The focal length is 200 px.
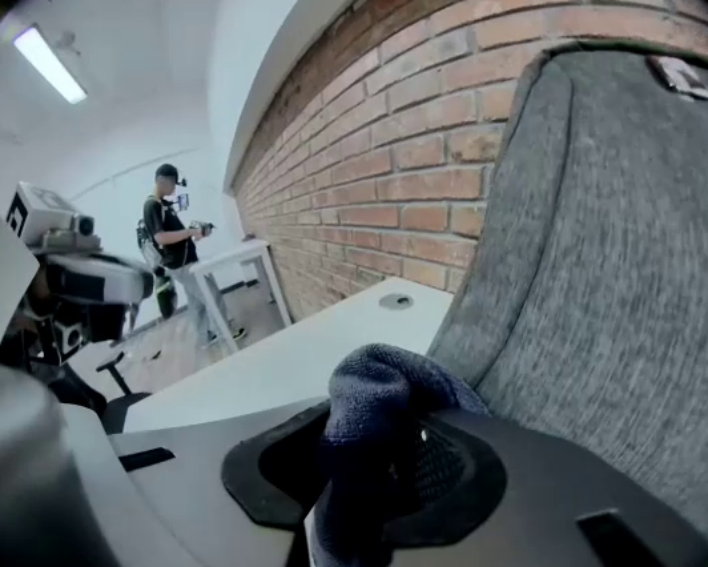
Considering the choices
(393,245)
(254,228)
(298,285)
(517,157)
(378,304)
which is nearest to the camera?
(517,157)

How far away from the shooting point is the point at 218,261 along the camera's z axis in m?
1.311

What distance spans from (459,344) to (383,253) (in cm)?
41.7

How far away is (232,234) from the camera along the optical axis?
107.66 inches

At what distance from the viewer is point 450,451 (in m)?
0.049

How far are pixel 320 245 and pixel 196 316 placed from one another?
161.9 centimetres

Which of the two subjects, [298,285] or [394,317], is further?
[298,285]

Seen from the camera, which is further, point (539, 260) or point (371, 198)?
point (371, 198)

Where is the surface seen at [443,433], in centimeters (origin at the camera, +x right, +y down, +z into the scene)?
(3.1, 5.2, 5.5)

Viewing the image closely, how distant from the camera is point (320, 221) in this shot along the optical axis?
0.711 metres

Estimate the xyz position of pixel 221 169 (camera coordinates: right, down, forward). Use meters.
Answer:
(-1.854, -1.614, 2.399)

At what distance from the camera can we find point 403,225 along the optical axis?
41.7 centimetres

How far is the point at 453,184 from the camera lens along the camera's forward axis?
11.74 inches

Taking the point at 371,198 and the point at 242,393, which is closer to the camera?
the point at 242,393

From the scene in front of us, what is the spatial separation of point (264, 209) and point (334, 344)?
1345 millimetres

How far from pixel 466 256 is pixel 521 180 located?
264 millimetres

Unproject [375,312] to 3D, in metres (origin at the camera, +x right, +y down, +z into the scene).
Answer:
(0.040, 0.051, 0.358)

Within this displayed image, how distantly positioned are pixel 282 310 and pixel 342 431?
173.3 cm

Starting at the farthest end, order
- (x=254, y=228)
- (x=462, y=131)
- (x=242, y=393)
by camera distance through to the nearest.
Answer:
(x=254, y=228)
(x=462, y=131)
(x=242, y=393)

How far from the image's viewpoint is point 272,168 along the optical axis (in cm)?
95.4

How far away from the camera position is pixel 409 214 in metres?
0.395

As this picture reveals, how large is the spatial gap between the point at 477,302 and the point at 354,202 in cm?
49.3

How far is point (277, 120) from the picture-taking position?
73.7 cm
